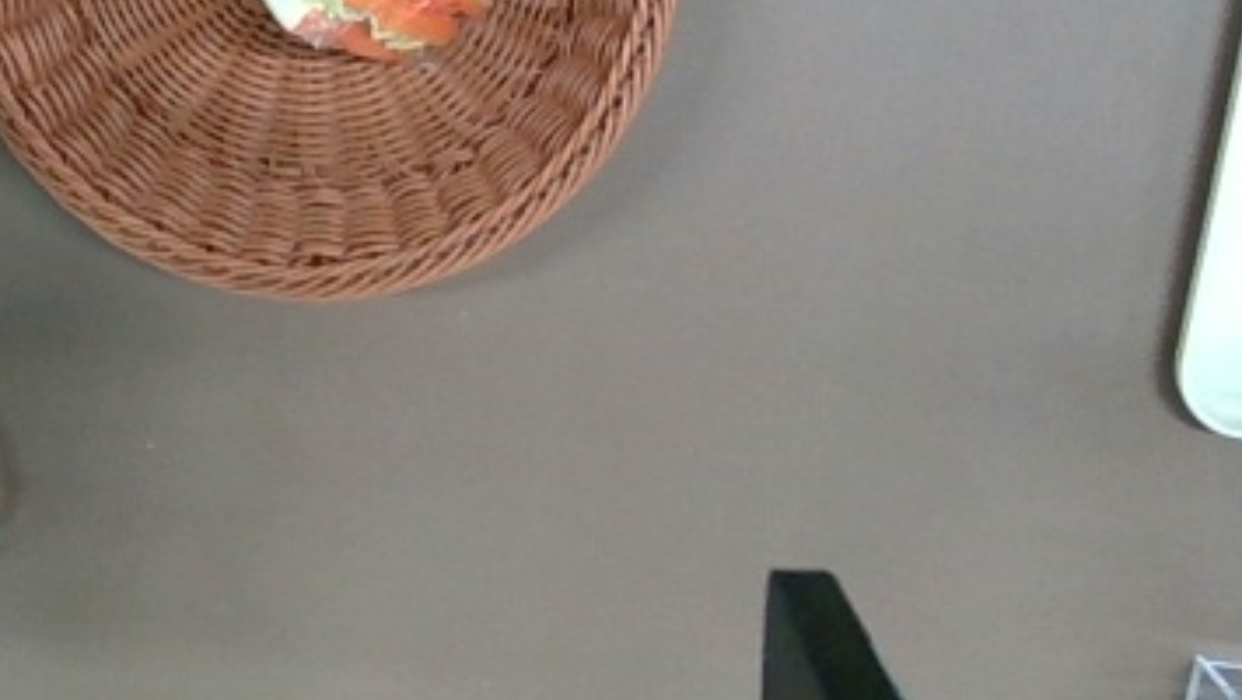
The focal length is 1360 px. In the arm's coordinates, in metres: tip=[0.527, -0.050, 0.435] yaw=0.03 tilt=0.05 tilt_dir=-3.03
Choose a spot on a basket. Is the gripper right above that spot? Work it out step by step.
Basket: at (106, 85)
Spot straight below the gripper: (490, 114)
Gap right in the picture: about -0.163 m
Gap up in the picture: about 0.014 m
Picture right, in the arm's axes = (cos(yaw), sin(yaw)) = (cos(0.03), sin(0.03)) = (1.000, 0.030)
Picture up, in the arm's axes = (-sin(yaw), cos(yaw)) = (-0.030, 1.000)
Move = gap right * picture right + gap up * picture up = -0.163 * (1.000, 0.030) + 0.014 * (-0.030, 1.000) = (-0.163, 0.009) m
Target = tip + move = (0.527, -0.050) + (-0.163, 0.009) = (0.364, -0.041) m
Length of the move = sqrt((-0.163)^2 + 0.009^2) = 0.163 m
Lined up (within 0.02 m)? 0.163 >= 0.02, so no
